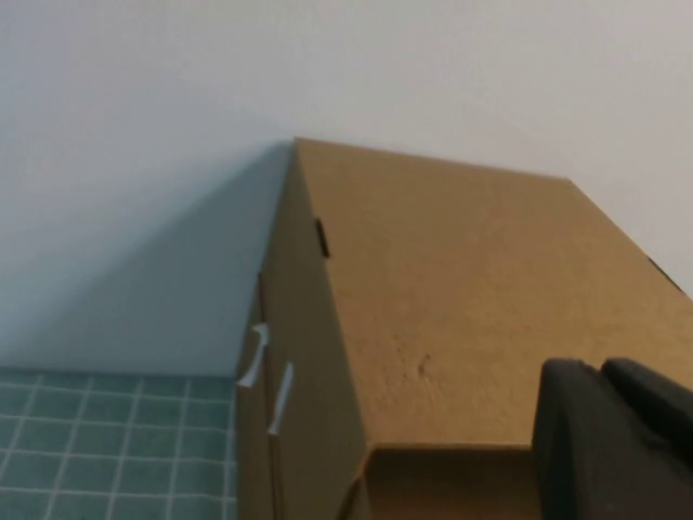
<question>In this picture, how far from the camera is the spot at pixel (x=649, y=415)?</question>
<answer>0.094 meters.</answer>
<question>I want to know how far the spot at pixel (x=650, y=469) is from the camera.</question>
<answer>0.079 meters.</answer>
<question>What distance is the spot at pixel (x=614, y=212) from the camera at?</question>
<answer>0.623 meters.</answer>
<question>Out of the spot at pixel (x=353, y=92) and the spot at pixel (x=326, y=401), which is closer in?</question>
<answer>The spot at pixel (x=326, y=401).</answer>
